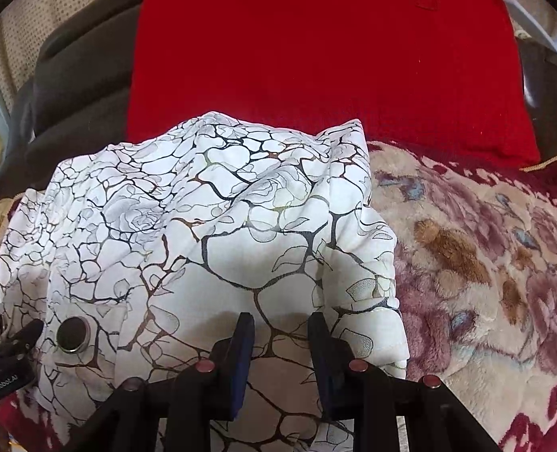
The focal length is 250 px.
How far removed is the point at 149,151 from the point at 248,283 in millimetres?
180

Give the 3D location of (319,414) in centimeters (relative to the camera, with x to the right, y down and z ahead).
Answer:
(1.6, 7.0, 7.1)

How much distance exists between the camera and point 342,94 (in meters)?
0.301

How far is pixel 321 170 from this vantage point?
0.153m

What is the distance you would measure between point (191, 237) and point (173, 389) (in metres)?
0.084

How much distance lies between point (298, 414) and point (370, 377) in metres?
0.033

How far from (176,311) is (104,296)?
0.150 feet

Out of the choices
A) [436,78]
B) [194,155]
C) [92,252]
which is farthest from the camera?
[436,78]

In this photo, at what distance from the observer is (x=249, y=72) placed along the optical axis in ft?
0.993

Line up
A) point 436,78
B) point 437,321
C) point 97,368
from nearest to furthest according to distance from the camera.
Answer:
point 97,368, point 437,321, point 436,78

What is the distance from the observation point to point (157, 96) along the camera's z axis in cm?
30.3

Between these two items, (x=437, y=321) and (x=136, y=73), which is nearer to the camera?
(x=437, y=321)

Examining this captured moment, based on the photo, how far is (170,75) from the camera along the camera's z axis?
0.299 meters

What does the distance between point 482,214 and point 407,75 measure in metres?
0.241

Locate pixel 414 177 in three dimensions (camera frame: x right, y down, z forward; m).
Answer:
(0.122, -0.046, 0.194)

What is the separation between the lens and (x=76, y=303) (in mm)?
93

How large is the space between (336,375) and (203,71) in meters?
0.386

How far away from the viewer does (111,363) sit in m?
0.075

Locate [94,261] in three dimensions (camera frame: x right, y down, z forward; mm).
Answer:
(-126, 21, 133)

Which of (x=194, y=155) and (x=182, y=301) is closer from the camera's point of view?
(x=182, y=301)

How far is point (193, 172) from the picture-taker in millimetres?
174

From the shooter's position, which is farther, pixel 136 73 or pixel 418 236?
pixel 136 73

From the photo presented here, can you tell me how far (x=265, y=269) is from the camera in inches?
4.28
